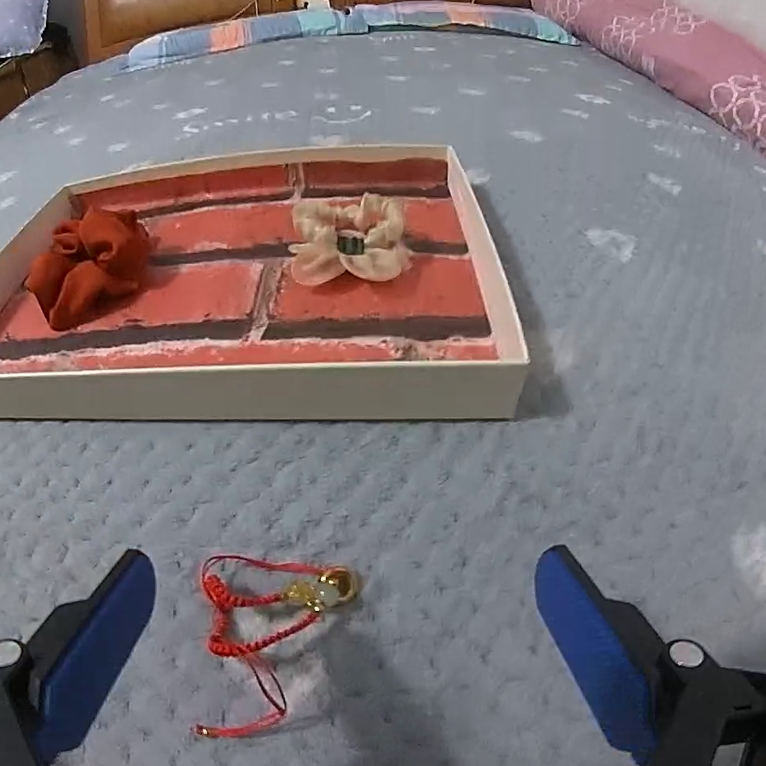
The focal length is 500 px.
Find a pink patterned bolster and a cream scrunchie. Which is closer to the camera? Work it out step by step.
Pink patterned bolster: pixel (688, 69), depth ≈ 60.7 cm
Cream scrunchie: pixel (361, 241), depth ≈ 27.0 cm
Depths: 27.0 < 60.7
Closer to the camera: cream scrunchie
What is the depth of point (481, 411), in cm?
20.3
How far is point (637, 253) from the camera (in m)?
0.28
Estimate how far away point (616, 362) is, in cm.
22.3
